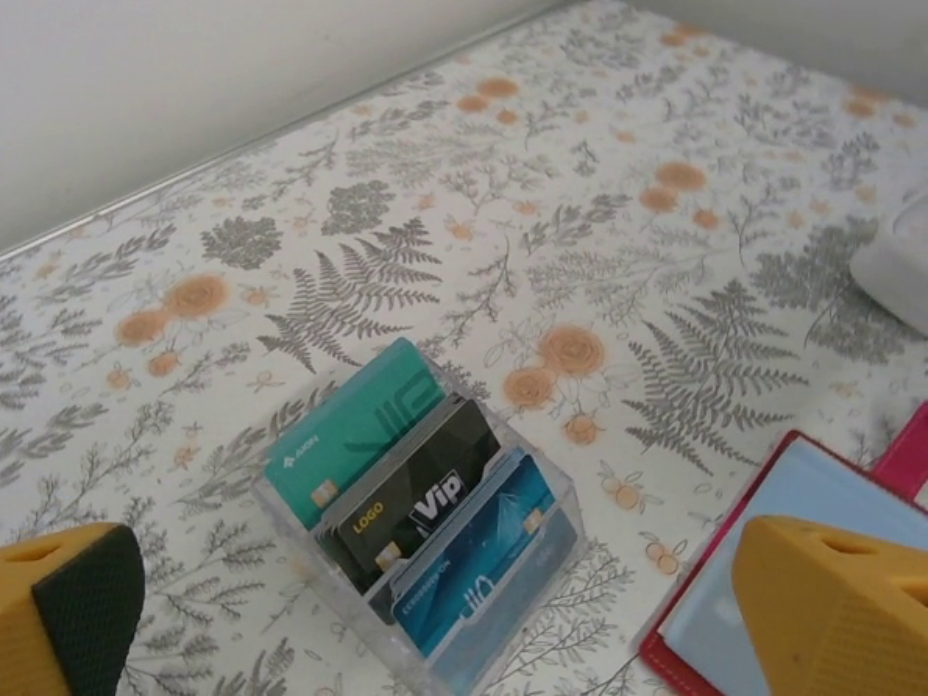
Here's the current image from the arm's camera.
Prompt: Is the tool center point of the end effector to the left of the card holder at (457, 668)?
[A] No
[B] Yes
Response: B

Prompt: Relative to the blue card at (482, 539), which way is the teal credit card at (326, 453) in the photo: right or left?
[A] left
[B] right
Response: A

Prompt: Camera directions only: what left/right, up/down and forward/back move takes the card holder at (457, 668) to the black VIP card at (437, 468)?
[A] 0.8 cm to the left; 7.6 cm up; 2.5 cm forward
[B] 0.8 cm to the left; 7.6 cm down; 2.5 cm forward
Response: A

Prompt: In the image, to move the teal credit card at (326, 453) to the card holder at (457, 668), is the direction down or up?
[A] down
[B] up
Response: A

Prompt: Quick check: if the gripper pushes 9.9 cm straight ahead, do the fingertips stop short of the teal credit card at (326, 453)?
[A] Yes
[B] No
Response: A

